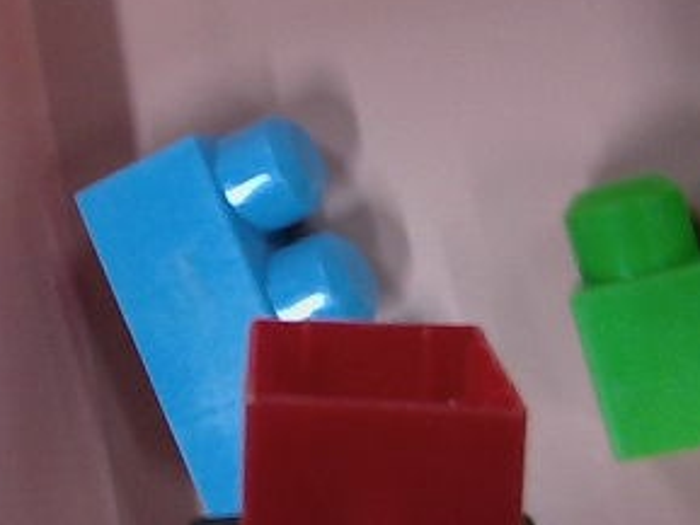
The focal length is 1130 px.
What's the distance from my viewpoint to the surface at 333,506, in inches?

5.1 in

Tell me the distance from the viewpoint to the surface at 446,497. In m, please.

0.131 m

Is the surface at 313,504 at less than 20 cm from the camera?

yes

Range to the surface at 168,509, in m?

0.330 m

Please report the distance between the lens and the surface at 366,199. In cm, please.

30.3 cm

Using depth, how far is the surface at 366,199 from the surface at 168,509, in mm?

109 mm

